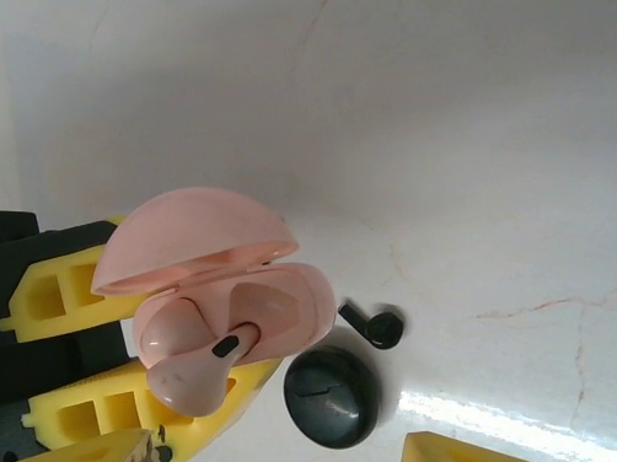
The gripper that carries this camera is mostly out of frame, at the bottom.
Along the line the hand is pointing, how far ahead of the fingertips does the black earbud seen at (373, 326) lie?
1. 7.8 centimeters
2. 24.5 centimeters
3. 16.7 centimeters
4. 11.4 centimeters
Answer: 4.
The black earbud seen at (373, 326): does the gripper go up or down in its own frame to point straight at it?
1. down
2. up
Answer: 1.
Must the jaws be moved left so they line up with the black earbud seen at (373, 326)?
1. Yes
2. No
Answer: 2.
